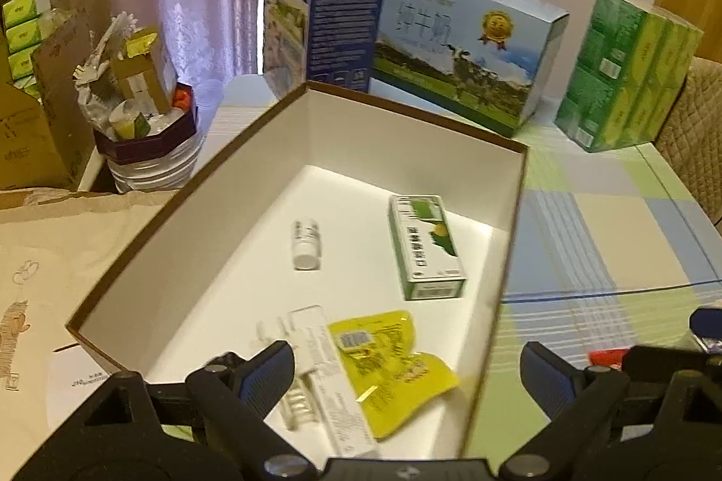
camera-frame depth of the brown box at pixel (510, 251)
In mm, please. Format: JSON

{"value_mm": 293}

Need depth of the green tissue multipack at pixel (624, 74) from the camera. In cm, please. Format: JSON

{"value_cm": 53}

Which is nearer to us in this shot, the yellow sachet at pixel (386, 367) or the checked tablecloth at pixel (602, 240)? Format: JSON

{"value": "yellow sachet"}

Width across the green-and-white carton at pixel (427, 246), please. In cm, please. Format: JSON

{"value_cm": 6}

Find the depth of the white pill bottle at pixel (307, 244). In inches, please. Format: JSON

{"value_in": 15}

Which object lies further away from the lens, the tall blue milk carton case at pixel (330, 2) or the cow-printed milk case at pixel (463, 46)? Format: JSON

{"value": "cow-printed milk case"}

